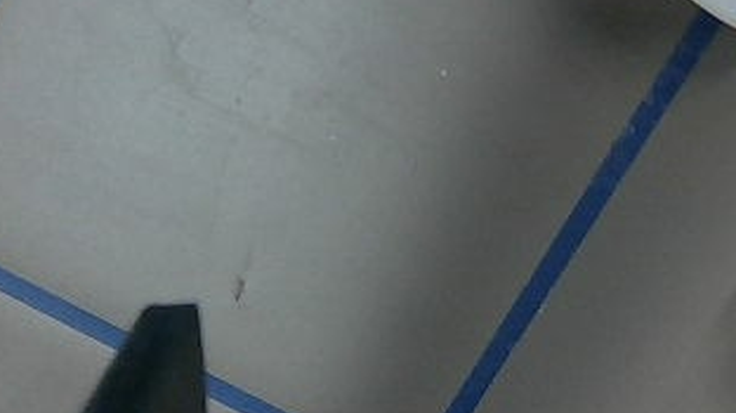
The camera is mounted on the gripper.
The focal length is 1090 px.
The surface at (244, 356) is 0.0 inches above the tabletop.
